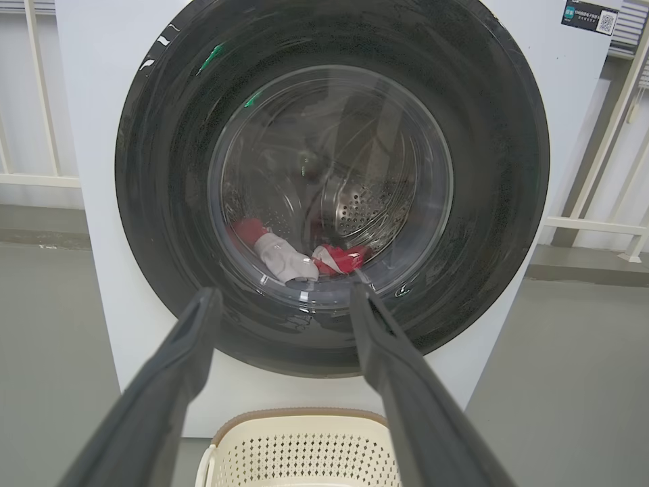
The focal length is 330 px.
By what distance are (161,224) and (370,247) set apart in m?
0.276

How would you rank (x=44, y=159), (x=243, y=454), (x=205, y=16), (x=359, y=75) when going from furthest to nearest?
1. (x=44, y=159)
2. (x=243, y=454)
3. (x=359, y=75)
4. (x=205, y=16)

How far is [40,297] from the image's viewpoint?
74.7 cm

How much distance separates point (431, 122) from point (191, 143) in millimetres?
252

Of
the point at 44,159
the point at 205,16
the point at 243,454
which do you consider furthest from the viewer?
the point at 44,159

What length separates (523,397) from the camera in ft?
2.487

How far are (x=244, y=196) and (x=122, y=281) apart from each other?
0.179 m

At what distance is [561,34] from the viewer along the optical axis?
353mm

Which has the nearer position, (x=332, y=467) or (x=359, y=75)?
(x=359, y=75)

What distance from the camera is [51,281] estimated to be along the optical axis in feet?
2.626

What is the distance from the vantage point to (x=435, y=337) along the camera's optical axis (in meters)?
0.432

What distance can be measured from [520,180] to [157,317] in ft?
1.463

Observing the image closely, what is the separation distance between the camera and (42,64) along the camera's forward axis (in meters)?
0.771

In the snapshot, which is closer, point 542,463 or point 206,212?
point 206,212

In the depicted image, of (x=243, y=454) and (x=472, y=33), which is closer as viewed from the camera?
(x=472, y=33)

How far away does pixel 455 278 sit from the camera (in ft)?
1.341

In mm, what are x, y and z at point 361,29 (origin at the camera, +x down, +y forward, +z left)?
(-194, 297, -33)

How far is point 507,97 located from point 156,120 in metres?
0.332

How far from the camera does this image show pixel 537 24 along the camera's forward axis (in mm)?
346

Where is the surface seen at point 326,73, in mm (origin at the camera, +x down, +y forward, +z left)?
(-177, 341, -1)

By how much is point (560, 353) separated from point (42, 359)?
4.015 feet

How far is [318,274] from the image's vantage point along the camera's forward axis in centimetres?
49.2

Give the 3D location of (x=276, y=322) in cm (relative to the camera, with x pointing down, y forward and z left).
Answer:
(9.9, 41.1, 6.0)
